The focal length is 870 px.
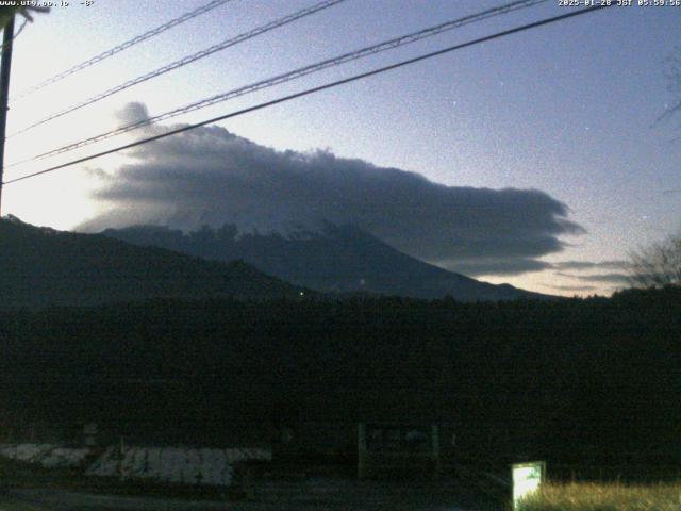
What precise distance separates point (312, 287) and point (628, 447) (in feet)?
56.8

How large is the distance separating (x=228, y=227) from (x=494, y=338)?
4078 centimetres

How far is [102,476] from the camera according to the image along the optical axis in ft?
43.2

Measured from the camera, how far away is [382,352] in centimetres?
1944

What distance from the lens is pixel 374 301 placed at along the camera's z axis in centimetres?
1989

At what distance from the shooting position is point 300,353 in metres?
19.7

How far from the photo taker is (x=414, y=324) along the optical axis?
19625 millimetres

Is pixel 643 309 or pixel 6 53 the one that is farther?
pixel 643 309

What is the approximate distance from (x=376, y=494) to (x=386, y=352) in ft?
23.3

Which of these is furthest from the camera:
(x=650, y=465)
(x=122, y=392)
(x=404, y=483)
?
(x=122, y=392)

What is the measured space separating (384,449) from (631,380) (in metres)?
6.96

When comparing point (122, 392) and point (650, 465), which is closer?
point (650, 465)

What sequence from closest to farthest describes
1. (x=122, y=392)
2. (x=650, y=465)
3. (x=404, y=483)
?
(x=404, y=483) < (x=650, y=465) < (x=122, y=392)

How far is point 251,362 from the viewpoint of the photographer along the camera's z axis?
65.1 feet

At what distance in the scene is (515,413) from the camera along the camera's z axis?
60.7 ft

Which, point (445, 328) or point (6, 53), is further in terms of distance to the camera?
point (445, 328)

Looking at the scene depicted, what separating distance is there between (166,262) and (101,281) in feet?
7.75

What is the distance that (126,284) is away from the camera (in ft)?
102

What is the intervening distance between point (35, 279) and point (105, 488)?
2095cm

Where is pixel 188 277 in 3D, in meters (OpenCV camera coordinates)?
(-5.28, 0.76, 30.39)

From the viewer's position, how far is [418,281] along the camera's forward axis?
3556cm

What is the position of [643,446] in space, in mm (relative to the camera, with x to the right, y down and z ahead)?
(6256, 3947, 18031)

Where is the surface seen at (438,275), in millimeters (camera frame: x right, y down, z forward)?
(4089, 818, 36250)
